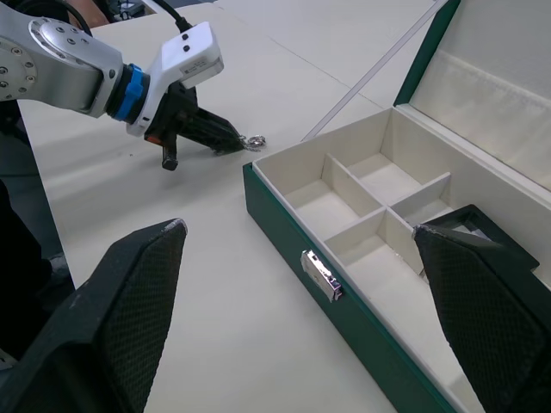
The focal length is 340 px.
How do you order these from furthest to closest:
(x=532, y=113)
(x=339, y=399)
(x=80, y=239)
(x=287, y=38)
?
(x=287, y=38), (x=80, y=239), (x=532, y=113), (x=339, y=399)

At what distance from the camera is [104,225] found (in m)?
0.31

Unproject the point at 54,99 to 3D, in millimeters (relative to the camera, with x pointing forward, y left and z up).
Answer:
(270, 179, 84)

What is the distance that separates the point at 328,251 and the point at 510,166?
185mm

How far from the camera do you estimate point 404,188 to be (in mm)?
332

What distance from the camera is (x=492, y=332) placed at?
0.07m

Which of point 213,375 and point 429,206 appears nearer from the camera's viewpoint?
point 213,375

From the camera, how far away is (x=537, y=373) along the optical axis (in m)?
0.06

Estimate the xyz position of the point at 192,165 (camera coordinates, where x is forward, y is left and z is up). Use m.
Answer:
(0.361, 0.089, 0.041)

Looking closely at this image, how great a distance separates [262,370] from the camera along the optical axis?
0.732 ft

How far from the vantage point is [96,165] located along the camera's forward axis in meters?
0.36

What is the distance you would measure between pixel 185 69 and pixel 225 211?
12.8cm

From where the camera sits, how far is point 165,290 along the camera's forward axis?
83mm

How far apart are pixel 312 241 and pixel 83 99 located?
223 mm

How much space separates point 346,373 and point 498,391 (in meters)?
0.17

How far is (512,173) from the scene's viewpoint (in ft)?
0.89

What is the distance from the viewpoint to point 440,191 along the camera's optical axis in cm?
31.0

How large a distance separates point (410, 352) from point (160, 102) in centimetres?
26.5

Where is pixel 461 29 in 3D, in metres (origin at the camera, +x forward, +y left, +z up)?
(0.288, -0.160, 0.150)

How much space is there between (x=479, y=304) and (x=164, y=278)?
0.07m

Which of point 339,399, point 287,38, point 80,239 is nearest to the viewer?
point 339,399

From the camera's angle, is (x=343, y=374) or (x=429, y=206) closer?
(x=343, y=374)

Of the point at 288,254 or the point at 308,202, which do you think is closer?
the point at 288,254
